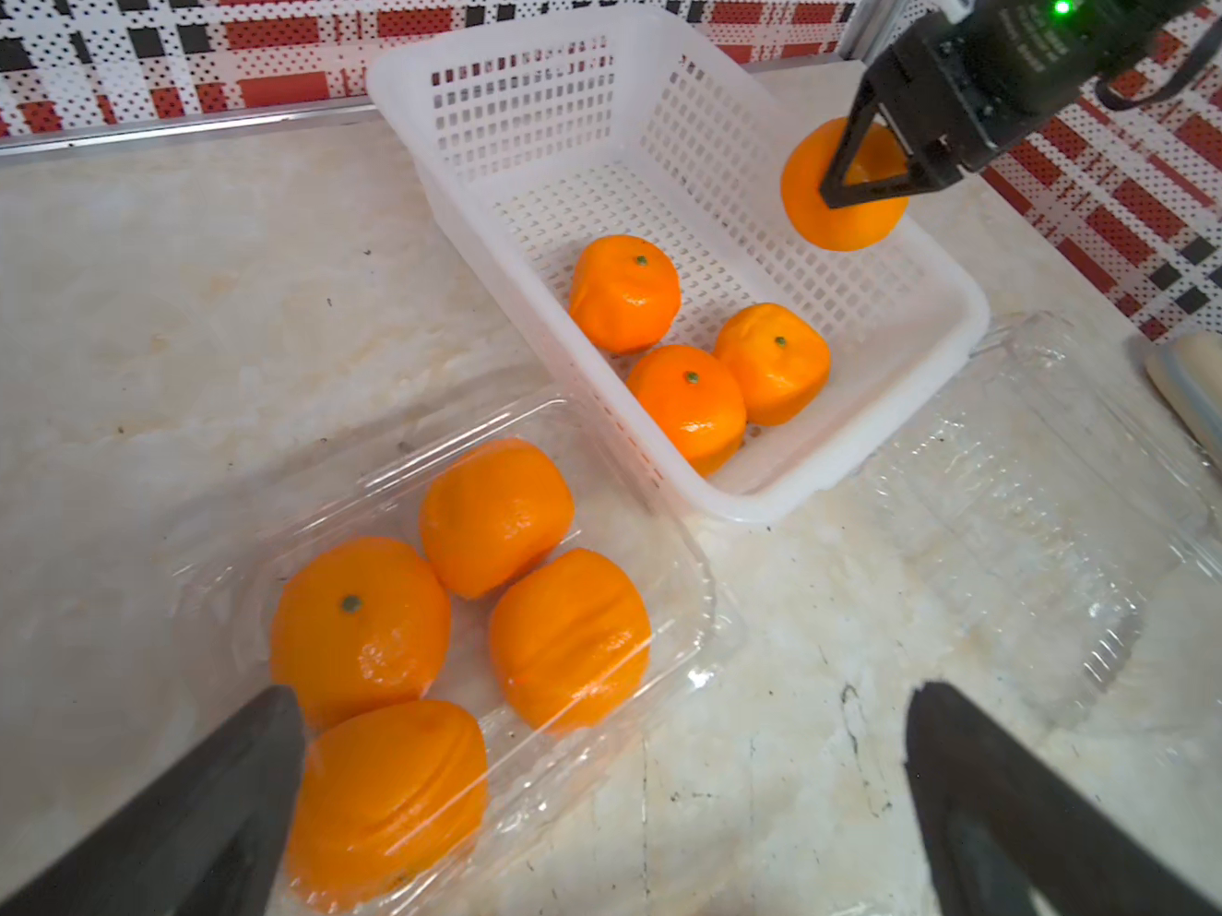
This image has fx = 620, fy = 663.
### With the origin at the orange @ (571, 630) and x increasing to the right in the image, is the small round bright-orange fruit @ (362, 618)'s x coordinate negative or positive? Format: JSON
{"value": "negative"}

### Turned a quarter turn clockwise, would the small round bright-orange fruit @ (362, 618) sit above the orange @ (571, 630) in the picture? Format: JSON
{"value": "yes"}

